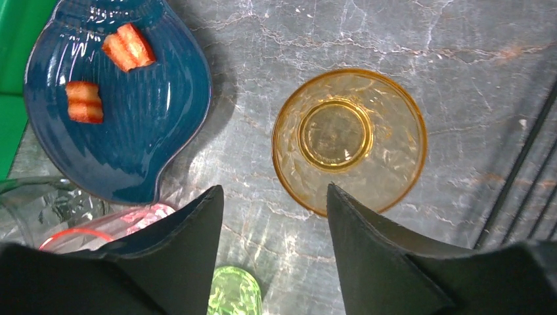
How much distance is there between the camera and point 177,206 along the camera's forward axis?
26.9 cm

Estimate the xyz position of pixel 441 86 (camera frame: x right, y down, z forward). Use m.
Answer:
(0.133, -0.058, 0.227)

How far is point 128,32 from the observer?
0.743ft

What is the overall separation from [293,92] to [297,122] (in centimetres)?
2.7

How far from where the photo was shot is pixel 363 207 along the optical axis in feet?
0.358

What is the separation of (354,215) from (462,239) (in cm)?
20.4

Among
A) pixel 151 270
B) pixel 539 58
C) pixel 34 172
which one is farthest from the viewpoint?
pixel 34 172

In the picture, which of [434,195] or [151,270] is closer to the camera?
[151,270]

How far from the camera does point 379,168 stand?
9.57 inches

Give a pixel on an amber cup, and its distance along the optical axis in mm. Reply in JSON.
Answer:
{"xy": [349, 140], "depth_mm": 241}

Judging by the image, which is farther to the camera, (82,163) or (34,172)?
(34,172)

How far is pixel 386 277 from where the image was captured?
0.222 ft

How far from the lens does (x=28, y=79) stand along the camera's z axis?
0.231m

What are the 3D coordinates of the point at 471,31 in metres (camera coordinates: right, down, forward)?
(0.151, -0.098, 0.219)

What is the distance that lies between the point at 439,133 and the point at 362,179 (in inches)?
2.88

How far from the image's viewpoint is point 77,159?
0.242 metres

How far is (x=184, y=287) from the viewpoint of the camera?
3.42 inches

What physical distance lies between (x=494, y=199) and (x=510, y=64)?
0.109 metres
